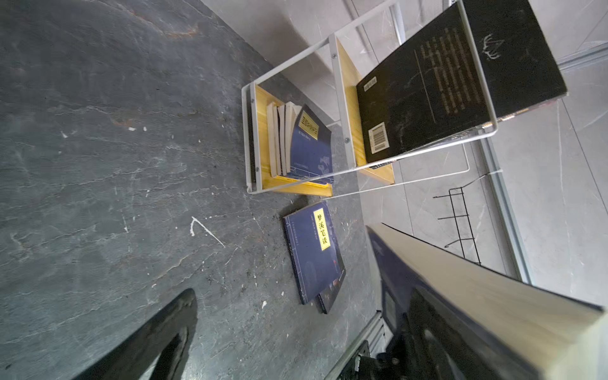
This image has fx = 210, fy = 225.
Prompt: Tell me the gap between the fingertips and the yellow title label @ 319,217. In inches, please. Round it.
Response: The gap between the jaw tips and the yellow title label @ 319,217 is about 17in.

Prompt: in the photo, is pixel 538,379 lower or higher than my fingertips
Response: In the photo, pixel 538,379 appears lower than the fingertips.

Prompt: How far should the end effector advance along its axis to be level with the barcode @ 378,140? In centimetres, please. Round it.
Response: Moving straight along its axis, the tool tip reaches the level of the barcode @ 378,140 after 25cm.

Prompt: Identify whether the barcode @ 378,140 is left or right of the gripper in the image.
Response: Measured against the claw, the barcode @ 378,140 lies right.

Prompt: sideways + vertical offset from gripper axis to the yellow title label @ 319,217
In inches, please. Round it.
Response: The alignment correction needed for the yellow title label @ 319,217 in gripper coordinates is 2in to the right and 9in down.

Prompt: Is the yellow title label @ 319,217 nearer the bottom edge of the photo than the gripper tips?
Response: No.

